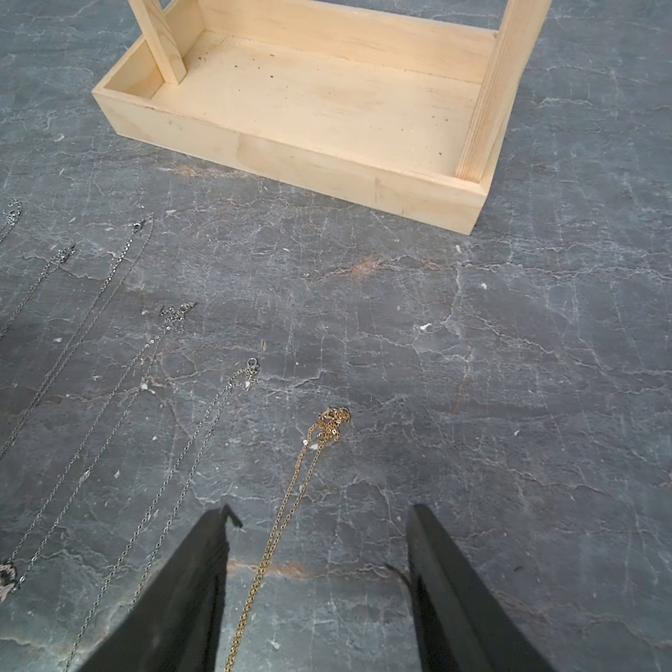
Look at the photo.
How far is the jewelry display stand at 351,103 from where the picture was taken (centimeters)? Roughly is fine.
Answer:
32
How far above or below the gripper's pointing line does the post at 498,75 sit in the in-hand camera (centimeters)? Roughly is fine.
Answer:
up: 11
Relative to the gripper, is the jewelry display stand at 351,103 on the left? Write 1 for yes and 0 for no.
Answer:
0
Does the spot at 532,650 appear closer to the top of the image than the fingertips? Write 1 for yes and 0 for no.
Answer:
0
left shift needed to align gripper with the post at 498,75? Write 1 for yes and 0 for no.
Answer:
0
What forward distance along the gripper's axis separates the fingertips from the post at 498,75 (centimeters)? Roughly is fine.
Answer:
16
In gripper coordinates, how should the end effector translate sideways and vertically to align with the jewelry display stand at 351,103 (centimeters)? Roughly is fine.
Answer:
right: 3, up: 10
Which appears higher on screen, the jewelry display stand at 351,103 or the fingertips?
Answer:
the jewelry display stand at 351,103
